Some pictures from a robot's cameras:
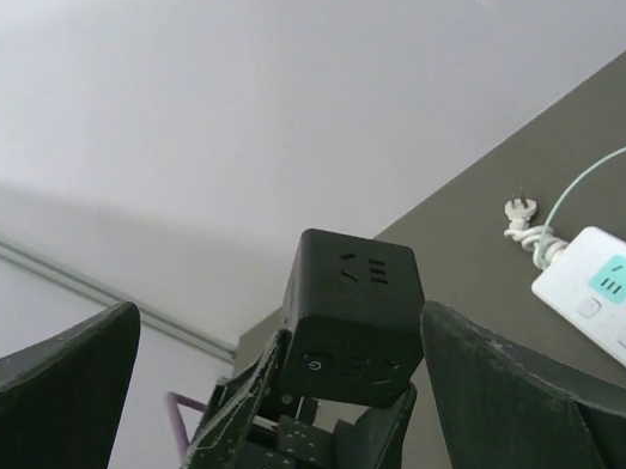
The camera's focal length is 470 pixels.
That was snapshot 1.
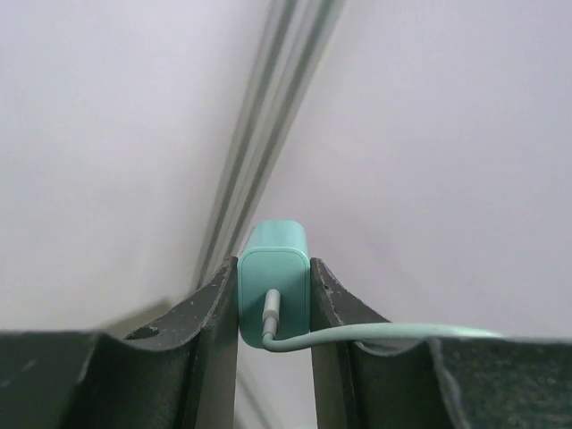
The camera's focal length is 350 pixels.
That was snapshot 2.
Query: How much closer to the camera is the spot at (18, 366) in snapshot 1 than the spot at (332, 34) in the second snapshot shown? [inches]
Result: 5.2
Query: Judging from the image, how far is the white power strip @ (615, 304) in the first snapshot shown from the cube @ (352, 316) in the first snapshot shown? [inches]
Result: 11.4
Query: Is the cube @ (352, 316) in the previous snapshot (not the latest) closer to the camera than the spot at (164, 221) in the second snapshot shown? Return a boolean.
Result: true
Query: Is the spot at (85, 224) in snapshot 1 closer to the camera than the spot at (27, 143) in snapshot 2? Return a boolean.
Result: false
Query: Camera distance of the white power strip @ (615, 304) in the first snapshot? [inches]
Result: 14.9
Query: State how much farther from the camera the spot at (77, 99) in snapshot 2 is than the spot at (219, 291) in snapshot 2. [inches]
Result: 3.9
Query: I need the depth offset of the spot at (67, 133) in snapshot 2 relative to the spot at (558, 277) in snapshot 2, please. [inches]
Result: 1.7
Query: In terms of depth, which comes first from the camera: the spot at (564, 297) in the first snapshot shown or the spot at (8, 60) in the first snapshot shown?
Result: spot at (564, 297) in the first snapshot shown
